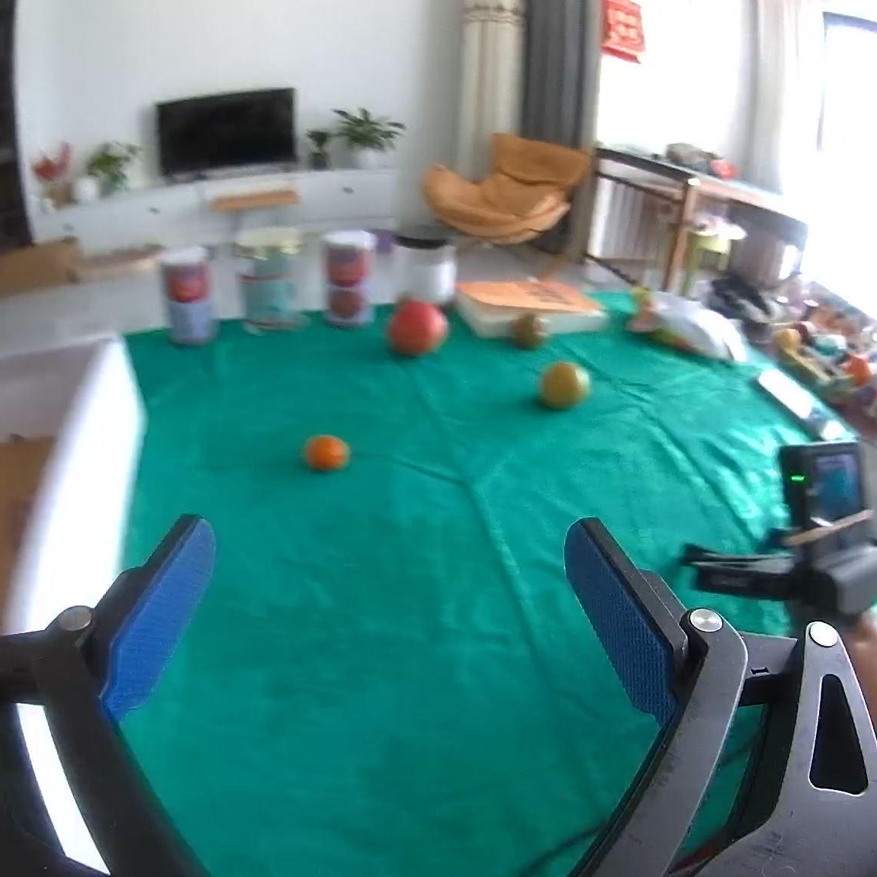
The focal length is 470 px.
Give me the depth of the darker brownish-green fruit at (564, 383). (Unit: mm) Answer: 467mm, roughly.
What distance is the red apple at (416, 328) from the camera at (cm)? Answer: 53.6cm or so.
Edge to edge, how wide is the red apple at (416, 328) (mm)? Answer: I'd estimate 68mm.
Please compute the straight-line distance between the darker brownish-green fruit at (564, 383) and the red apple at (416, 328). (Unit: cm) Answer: Estimated: 17.9cm.
